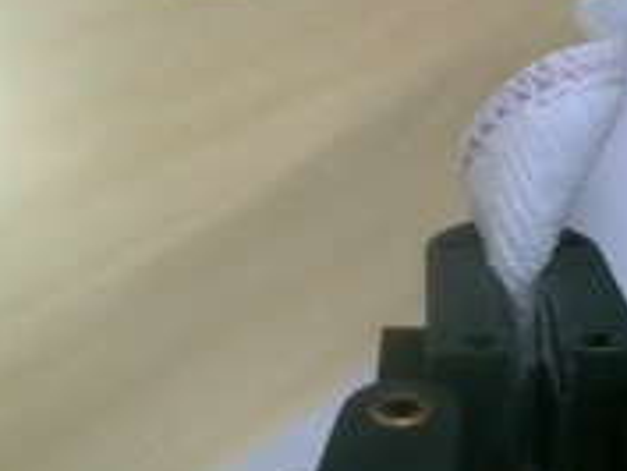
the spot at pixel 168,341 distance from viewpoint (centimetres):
26.3
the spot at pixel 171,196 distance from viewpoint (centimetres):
31.0
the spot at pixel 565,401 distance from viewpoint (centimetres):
7.5
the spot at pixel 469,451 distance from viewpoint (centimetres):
7.7
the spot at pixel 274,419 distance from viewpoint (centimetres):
24.8
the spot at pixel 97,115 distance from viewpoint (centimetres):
33.8
